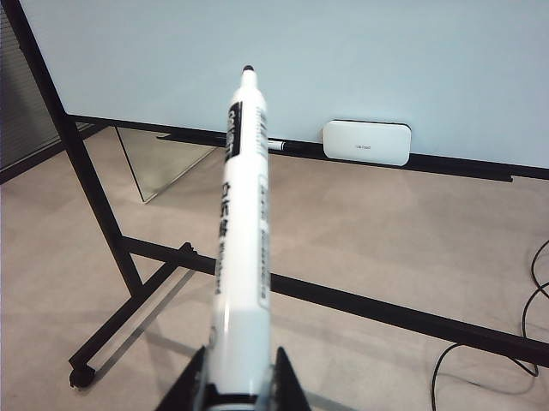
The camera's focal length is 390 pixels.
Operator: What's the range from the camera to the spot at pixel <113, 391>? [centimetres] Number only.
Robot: 107.3
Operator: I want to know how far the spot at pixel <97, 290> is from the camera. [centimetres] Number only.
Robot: 142.5
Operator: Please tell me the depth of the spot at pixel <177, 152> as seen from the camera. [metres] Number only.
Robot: 2.096
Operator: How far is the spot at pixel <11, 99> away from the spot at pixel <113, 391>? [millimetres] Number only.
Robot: 2015
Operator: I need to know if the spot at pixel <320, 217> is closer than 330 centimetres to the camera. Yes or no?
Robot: Yes.
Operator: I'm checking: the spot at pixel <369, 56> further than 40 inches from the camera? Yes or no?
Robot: No.
